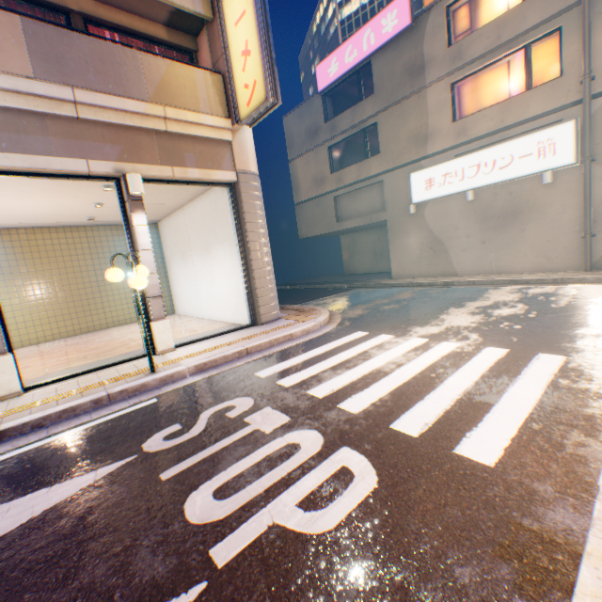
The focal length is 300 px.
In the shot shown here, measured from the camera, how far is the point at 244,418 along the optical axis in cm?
415

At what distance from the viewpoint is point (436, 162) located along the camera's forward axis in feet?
46.1

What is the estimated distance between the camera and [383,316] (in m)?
9.05

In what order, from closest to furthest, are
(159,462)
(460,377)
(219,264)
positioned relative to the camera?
1. (159,462)
2. (460,377)
3. (219,264)

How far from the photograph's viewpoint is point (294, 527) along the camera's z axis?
2348 mm

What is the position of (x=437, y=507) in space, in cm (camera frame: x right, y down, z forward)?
(107, 161, 235)

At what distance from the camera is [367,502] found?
2.48 metres

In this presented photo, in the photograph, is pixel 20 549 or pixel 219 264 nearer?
pixel 20 549

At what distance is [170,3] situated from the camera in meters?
7.20

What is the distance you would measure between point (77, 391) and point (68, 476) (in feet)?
8.53

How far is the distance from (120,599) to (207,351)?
524 cm

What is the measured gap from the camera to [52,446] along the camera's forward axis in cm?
411

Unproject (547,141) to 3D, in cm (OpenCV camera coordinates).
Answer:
(888, -573, 1082)

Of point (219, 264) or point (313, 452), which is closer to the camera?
point (313, 452)

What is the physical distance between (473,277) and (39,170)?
1447cm

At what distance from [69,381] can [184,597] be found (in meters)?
5.91

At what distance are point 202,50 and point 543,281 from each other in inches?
525

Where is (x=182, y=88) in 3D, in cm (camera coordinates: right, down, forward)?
(-291, -519, 736)

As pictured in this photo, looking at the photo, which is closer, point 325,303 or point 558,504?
point 558,504

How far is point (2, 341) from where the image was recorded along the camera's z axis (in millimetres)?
5605

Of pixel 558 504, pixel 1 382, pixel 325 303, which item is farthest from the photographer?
pixel 325 303

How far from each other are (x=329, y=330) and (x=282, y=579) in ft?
21.1

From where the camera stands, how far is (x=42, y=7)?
6836 millimetres
